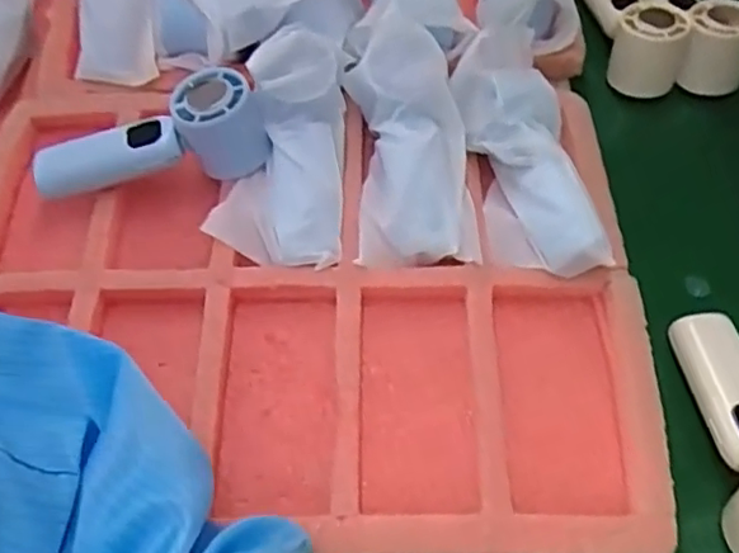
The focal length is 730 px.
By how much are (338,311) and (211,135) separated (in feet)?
0.471

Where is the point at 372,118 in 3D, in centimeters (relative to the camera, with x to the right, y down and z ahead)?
(0.2, -10.9, 50.4)

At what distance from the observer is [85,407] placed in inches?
13.35

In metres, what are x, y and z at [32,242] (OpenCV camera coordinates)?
(-0.222, -0.022, 0.484)

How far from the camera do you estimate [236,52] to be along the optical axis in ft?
1.820

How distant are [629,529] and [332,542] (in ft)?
0.514

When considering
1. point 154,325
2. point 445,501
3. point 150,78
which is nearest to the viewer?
point 445,501

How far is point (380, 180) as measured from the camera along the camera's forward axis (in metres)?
0.488

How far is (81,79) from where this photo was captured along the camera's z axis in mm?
552

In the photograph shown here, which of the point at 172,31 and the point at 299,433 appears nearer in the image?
the point at 299,433

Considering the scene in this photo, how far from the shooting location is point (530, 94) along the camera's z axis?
1.631 feet

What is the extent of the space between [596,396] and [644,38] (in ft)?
1.023

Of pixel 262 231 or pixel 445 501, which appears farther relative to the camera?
pixel 262 231

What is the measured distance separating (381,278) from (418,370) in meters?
0.064

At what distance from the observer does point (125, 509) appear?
0.301 metres

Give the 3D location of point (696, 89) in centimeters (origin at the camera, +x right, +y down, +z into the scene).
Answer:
(26.8, -15.4, 60.1)

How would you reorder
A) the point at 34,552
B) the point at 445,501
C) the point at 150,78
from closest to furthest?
the point at 34,552 < the point at 445,501 < the point at 150,78

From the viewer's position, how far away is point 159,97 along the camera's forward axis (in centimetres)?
54.9

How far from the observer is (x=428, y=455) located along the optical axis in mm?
418

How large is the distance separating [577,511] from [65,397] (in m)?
0.267

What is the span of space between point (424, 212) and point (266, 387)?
148 millimetres

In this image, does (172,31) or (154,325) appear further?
(172,31)

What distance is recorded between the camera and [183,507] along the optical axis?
0.306m
